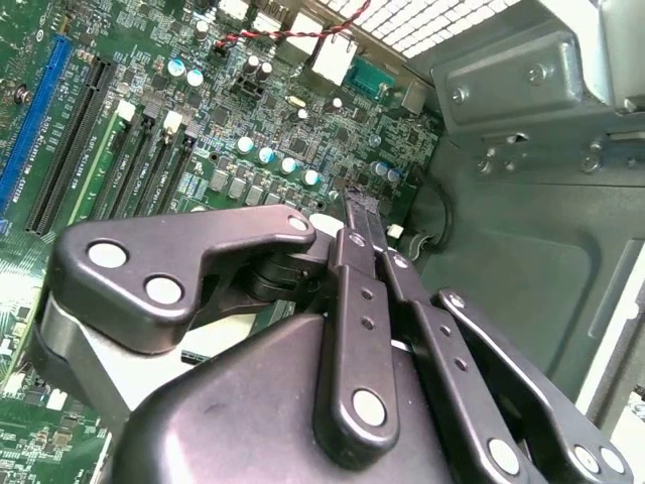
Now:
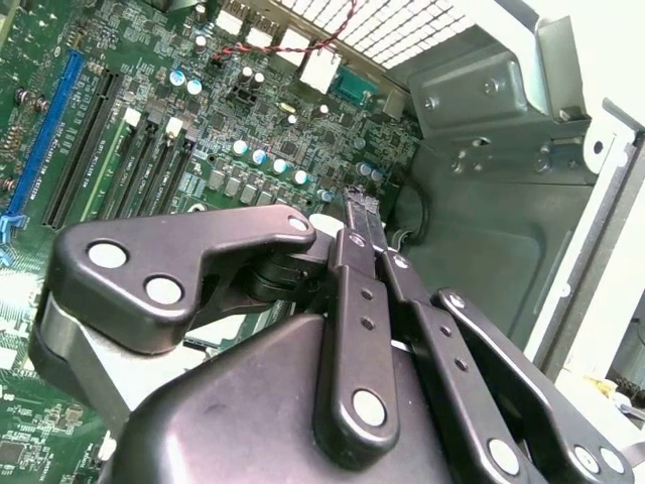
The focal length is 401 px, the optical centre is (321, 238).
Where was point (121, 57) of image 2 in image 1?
[114, 45]
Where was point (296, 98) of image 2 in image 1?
[307, 91]
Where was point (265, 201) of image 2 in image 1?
[272, 203]
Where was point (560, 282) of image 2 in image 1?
[628, 301]
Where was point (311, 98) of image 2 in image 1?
[323, 90]
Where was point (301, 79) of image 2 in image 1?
[313, 69]
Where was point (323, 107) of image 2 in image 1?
[335, 100]
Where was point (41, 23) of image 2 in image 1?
[19, 0]
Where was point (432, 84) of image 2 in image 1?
[462, 73]
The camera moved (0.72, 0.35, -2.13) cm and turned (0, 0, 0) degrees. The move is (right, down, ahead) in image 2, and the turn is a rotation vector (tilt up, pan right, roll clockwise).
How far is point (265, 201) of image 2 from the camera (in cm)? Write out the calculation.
Match in image 1: (272, 203)
Lens distortion: small
With the camera's turn undone = (272, 203) rotated by (0, 0, 0) degrees = (272, 203)
Disparity in x = 272 - 265 = 7 px, too small to triangulate
Depth by eye: about 24.6 cm
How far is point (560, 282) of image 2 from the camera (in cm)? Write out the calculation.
Match in image 1: (628, 301)
Lens distortion: small
With the camera's turn undone = (628, 301) rotated by (0, 0, 0) degrees = (628, 301)
Disparity in x = 628 - 560 = 68 px
Pixels from centre = 628 - 321 = 307 px
Depth = (focal length * move right - pixels from centre * move ahead) / disparity = (401 * 0.72 - 307 * (-2.13)) / 68 = (288.72 - (-653.91)) / 68 = 942.63 / 68 = 13.9 cm
